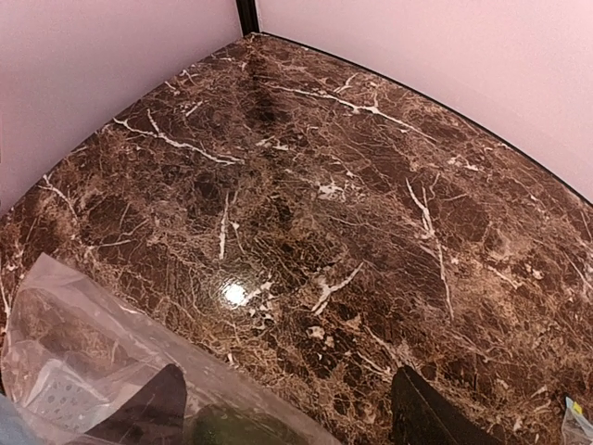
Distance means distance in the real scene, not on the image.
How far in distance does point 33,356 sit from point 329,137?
1.536ft

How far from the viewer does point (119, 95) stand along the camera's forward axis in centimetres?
51.5

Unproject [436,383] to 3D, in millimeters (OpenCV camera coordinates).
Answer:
(134, 144, 239)

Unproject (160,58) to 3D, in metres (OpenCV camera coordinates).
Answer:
(-0.251, -0.325, 0.537)

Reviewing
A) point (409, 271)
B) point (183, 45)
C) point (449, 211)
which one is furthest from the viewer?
point (183, 45)

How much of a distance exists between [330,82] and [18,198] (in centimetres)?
60.7

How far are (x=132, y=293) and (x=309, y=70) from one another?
43.1 centimetres

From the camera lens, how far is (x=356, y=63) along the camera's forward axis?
1.708ft

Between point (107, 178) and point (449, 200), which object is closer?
point (449, 200)

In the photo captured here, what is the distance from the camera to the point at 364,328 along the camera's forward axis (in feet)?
0.900

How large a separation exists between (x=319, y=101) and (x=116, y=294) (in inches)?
14.74

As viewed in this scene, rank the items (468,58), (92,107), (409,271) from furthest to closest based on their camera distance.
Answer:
(92,107)
(468,58)
(409,271)

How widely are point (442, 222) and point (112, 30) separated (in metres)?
0.597

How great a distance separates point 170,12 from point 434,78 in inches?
19.39

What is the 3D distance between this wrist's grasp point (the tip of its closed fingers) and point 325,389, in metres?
0.184

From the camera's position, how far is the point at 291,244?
32.7 cm

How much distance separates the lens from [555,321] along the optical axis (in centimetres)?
24.7

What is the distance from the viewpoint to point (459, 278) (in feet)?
0.946

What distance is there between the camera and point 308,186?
36.4cm

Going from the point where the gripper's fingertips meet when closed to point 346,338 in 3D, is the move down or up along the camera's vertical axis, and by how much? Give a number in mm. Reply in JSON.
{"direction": "down", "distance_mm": 52}

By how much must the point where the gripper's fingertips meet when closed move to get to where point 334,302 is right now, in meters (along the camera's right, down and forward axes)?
(0.043, 0.023, 0.197)

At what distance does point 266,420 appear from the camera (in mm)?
236

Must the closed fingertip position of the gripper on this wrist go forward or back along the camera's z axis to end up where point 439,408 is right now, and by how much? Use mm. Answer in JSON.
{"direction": "back", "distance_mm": 28}

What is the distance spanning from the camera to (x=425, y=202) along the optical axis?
0.339 meters

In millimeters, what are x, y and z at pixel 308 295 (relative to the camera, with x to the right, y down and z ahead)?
(19, 68, 297)

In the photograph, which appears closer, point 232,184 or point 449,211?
point 449,211
